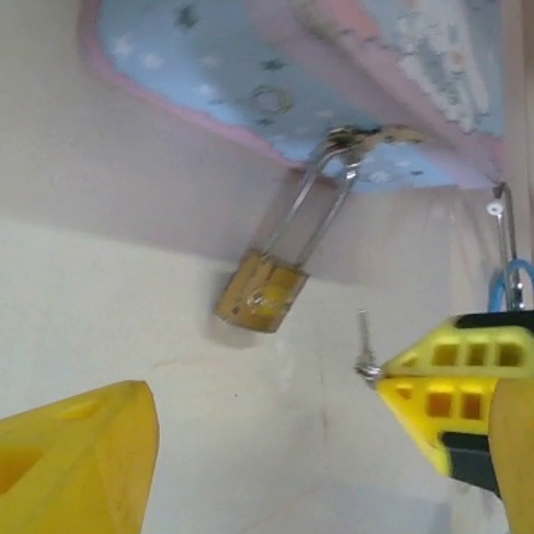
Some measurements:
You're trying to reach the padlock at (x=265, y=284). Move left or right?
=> I'm going with left.
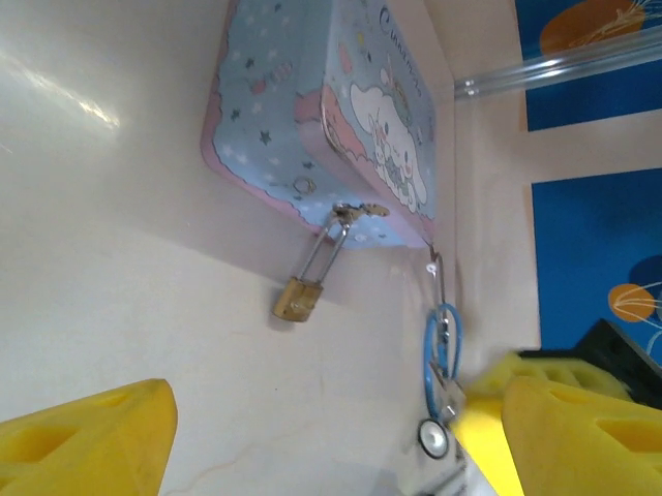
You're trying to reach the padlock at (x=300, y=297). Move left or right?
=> I'm going with left.
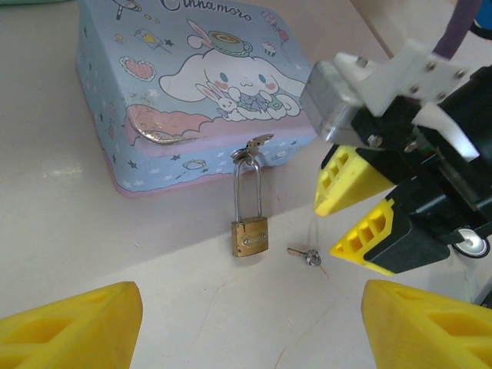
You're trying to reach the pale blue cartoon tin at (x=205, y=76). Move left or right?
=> I'm going with left.
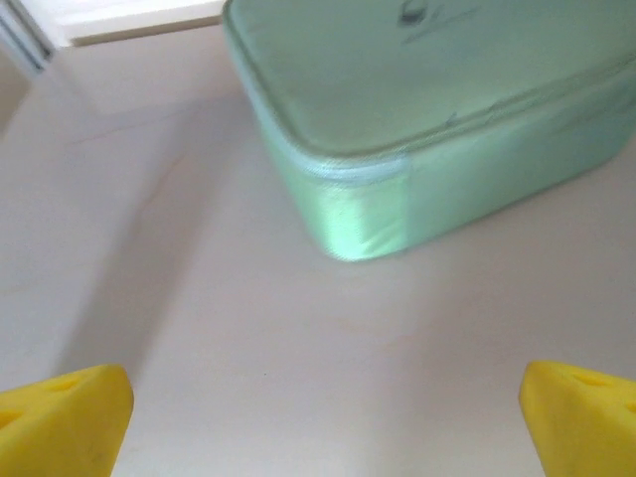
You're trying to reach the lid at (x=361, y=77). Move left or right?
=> I'm going with right.
